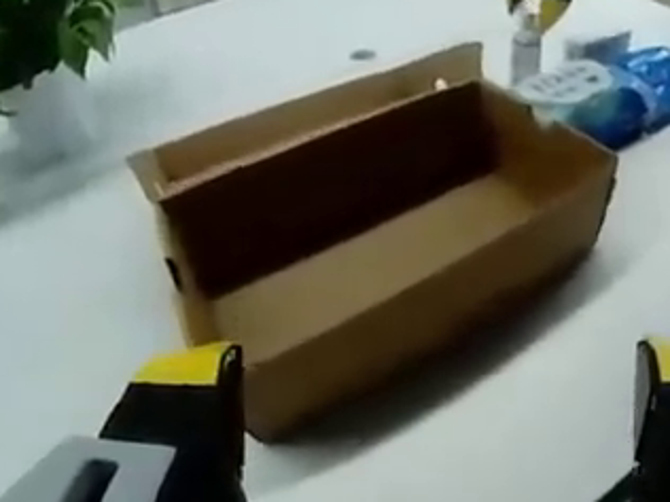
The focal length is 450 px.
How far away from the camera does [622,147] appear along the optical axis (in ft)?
1.28

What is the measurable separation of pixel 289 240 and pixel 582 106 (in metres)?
0.29

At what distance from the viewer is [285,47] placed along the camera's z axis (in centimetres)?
68.1

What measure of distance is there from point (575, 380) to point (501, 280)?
0.09 meters

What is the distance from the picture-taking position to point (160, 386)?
99 millimetres

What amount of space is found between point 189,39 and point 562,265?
0.81 meters

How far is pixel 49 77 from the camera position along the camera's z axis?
0.47 m

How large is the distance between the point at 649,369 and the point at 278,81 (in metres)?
0.60

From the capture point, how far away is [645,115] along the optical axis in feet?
1.24

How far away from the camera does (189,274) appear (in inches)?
12.19

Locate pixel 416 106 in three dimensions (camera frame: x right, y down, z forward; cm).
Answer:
(6.4, -11.5, 34.2)

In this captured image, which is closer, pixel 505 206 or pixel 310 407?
pixel 310 407

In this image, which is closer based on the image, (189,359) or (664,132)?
(189,359)

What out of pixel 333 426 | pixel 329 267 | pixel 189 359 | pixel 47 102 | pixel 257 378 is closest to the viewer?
pixel 189 359

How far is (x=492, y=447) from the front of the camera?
241 mm

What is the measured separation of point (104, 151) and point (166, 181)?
19.1 centimetres

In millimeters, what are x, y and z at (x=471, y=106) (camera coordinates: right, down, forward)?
(117, -124, 361)

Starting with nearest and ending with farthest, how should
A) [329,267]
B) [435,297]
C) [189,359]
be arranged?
1. [189,359]
2. [435,297]
3. [329,267]

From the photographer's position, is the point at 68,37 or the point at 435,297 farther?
the point at 68,37

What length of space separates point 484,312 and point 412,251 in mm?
90

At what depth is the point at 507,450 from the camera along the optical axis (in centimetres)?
23.8

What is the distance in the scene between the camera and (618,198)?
347 mm

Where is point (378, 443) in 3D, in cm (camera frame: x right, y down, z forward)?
(2.1, 12.0, 25.8)
